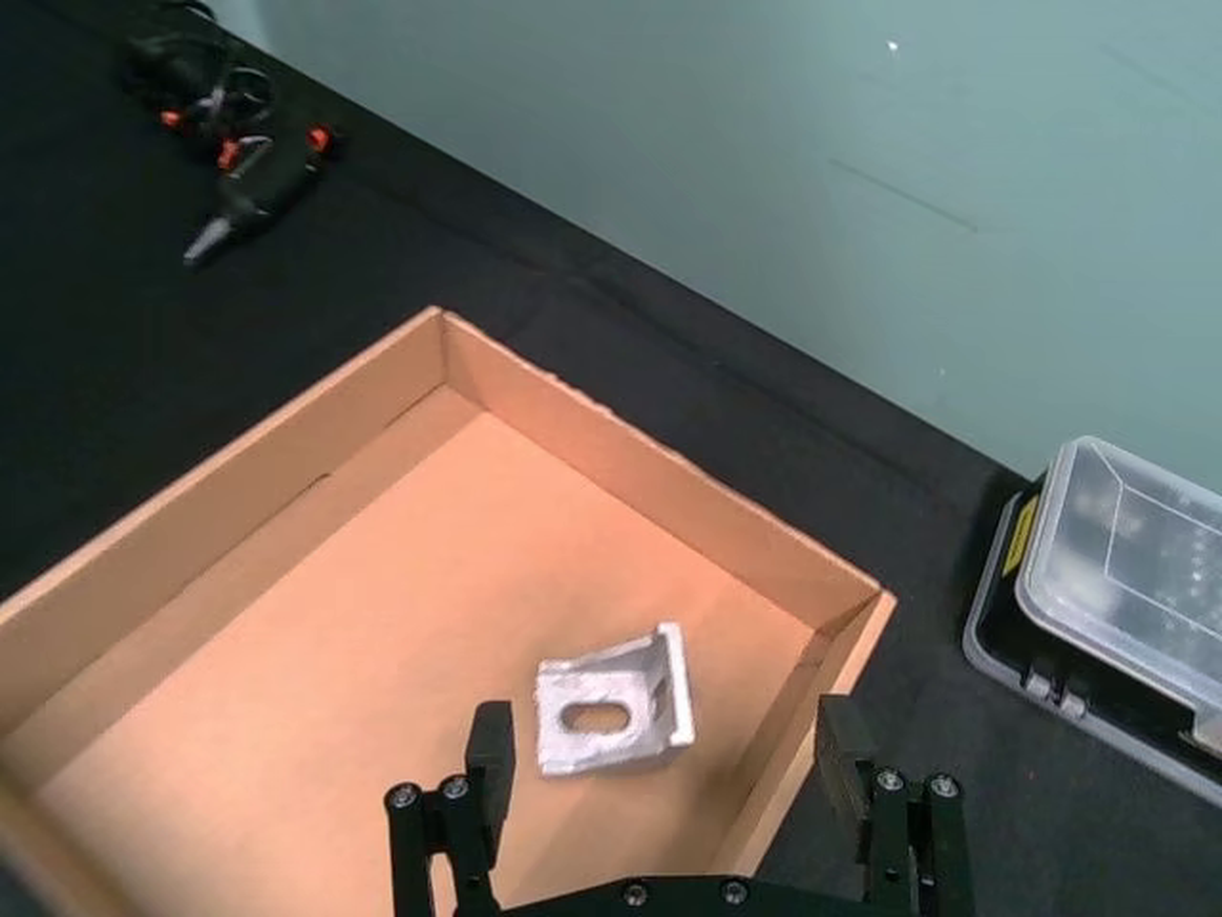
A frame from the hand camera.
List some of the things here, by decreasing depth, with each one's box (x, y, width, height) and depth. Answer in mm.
- clear plastic case: [1016, 437, 206, 318]; 253 mm
- silver metal bracket: [535, 623, 160, 153]; 242 mm
- brown cardboard box: [0, 309, 894, 608]; 230 mm

